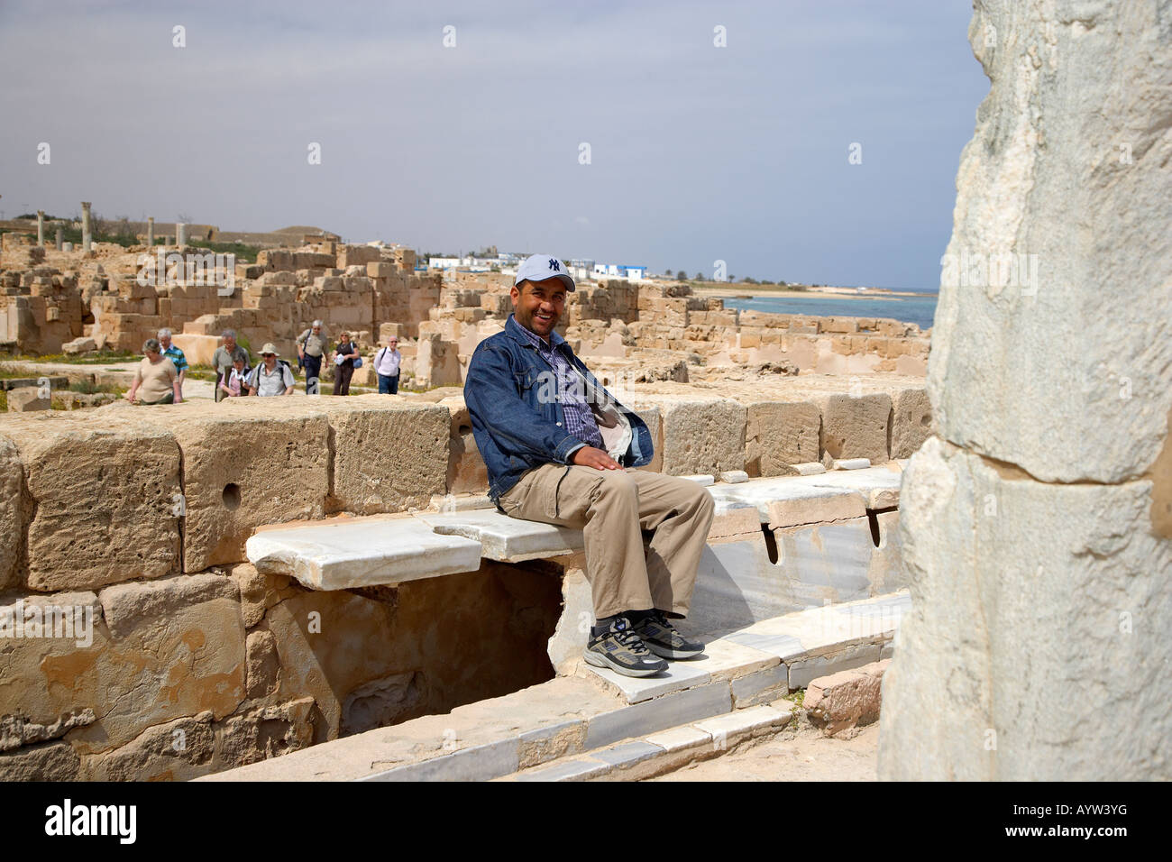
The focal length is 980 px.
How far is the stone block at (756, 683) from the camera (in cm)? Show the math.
Endpoints: (731, 695), (788, 677)
Physical span ≈ 24.8 cm
Span in the image = √((788 − 731)² + (695 − 677)²) = 60 px
Depth = focal length × physical span ÷ span in the image = 980 × 24.8 ÷ 60 = 405.1 cm
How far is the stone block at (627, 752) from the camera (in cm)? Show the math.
Endpoints: (590, 756), (664, 751)
Physical span ≈ 26.5 cm
Span in the image = √((664 − 590)² + (756 − 751)²) = 74 px
Depth = focal length × physical span ÷ span in the image = 980 × 26.5 ÷ 74 = 350.9 cm
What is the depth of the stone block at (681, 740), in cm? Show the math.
Endpoints: (652, 744), (707, 732)
Physical span ≈ 20.7 cm
Span in the image = √((707 − 652)² + (744 − 732)²) = 56 px
Depth = focal length × physical span ÷ span in the image = 980 × 20.7 ÷ 56 = 362.2 cm
